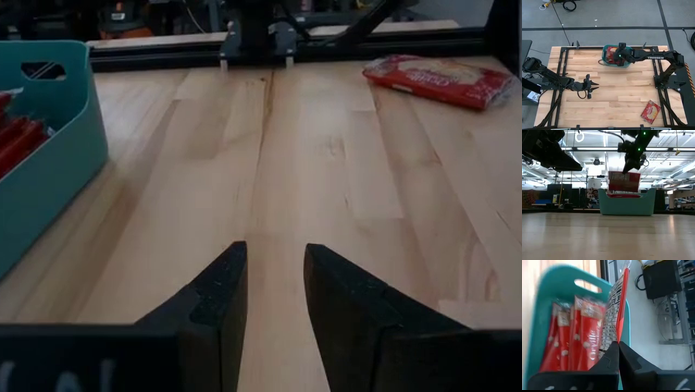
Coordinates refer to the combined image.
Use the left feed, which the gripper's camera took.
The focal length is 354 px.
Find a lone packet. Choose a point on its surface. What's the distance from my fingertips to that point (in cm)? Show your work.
Where the fingertips would meet: pixel (282, 260), depth ≈ 11.0 cm
Lone packet: pixel (437, 78), depth ≈ 45.1 cm
Ahead = object depth - fingertip depth = 45.1 - 11.0 = 34.1 cm
Right of the fingertips ≈ 23.2 cm
Down from the fingertips ≈ -17.4 cm
Total distance = √(ahead² + right² + down²) = √(34.1² + 23.2² + (-17.4)²) = 44.8 cm
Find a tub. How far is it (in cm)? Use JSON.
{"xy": [19, 207], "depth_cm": 27.9}
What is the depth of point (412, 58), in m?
0.507
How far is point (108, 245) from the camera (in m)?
0.300
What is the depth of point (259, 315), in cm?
24.0
